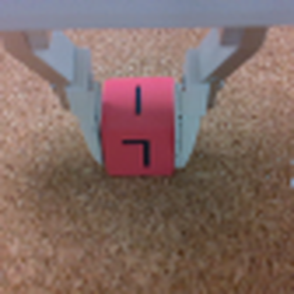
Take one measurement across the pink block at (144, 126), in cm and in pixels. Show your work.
Physical size ≈ 3.2 cm
Edge pixels: (103, 126), (173, 126)
Size in pixels = 173 - 103 = 70 px
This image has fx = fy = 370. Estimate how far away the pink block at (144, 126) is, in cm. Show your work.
Distance from the camera = focal length × physical size / size in pixels = 370 × 3.2 / 70 = 16.9 cm
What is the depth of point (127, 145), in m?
0.175
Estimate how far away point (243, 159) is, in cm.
19.3
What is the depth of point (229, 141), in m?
0.201
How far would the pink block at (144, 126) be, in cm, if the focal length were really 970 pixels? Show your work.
Distance from the camera = focal length × physical size / size in pixels = 970 × 3.2 / 70 = 44.3 cm
